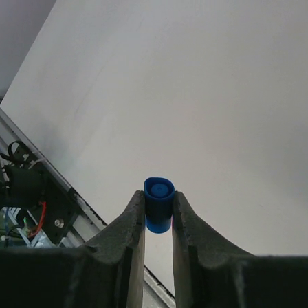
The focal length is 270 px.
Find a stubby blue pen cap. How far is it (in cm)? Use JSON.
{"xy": [159, 205], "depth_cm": 13.5}
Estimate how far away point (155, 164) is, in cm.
35.1
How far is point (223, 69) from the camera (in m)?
0.328
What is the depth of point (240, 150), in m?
0.300
